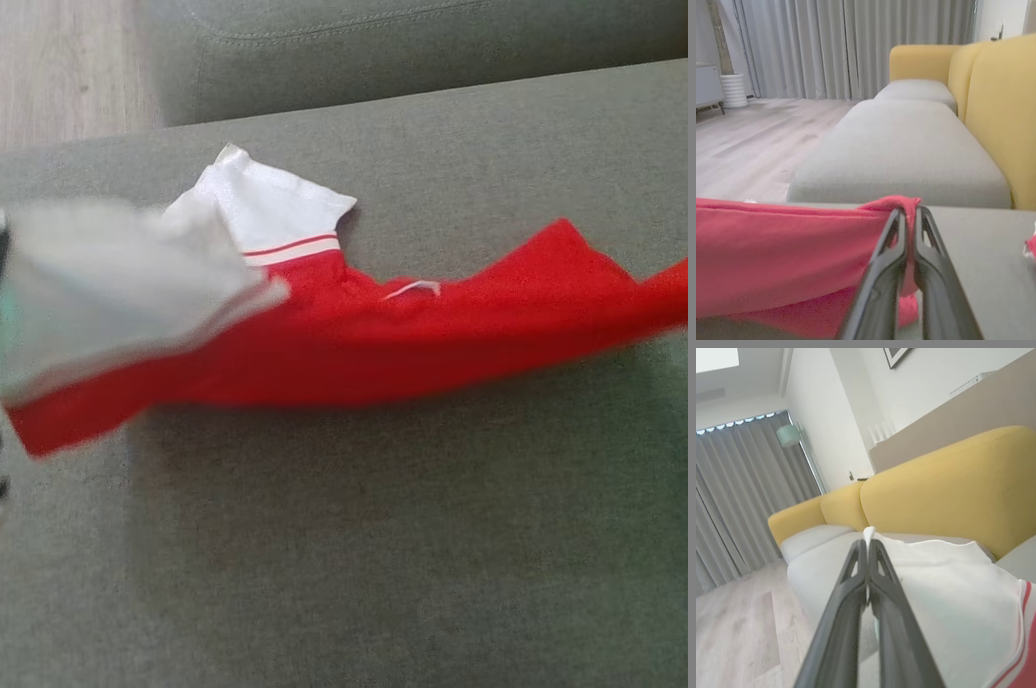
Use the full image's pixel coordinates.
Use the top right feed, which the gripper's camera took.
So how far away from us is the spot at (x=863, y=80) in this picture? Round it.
141 inches from the camera.

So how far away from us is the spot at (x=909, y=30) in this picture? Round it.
128 inches from the camera.

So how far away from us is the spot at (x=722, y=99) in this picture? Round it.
116 inches from the camera.

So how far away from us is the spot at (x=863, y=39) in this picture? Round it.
134 inches from the camera.

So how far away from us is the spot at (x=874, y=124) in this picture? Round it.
38 inches from the camera.

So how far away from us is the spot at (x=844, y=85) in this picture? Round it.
144 inches from the camera.

